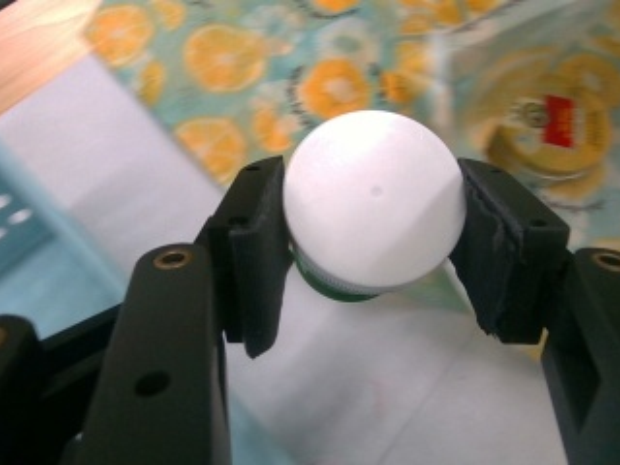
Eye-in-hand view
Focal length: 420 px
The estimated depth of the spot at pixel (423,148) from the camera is 3.4 inches.
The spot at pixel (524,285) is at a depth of 2.7 inches.
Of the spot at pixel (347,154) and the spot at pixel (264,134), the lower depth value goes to the spot at pixel (347,154).
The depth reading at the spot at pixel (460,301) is 9.0 inches.
